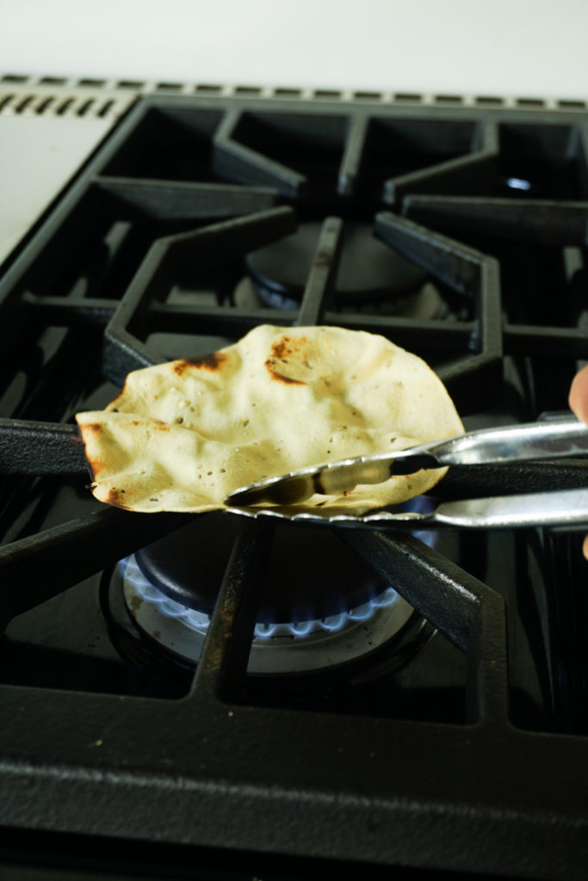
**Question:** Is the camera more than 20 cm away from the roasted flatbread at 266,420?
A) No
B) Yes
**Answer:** B

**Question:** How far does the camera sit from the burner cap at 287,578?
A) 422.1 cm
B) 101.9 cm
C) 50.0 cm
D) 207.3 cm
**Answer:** C

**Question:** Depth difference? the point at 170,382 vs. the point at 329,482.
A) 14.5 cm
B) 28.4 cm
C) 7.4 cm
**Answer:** C

